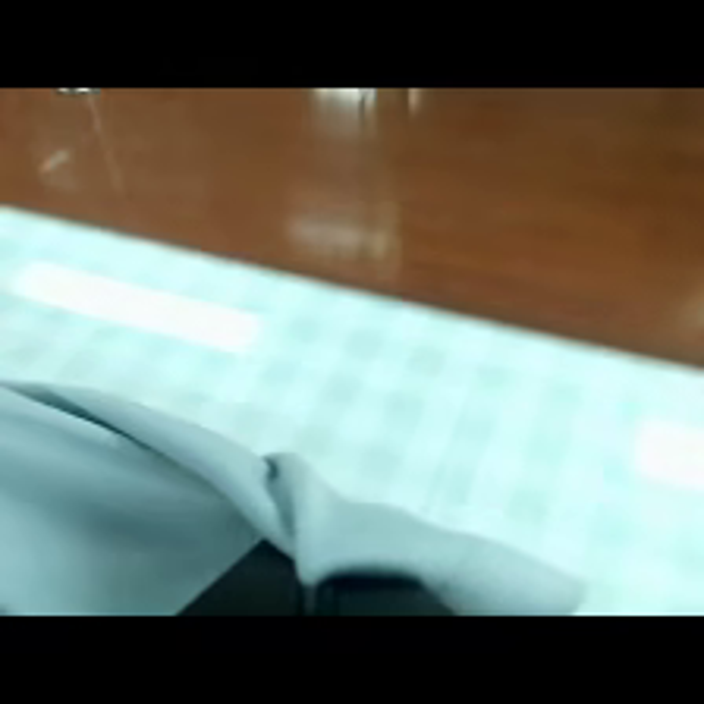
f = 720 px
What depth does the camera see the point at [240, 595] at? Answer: About 5.5 in.
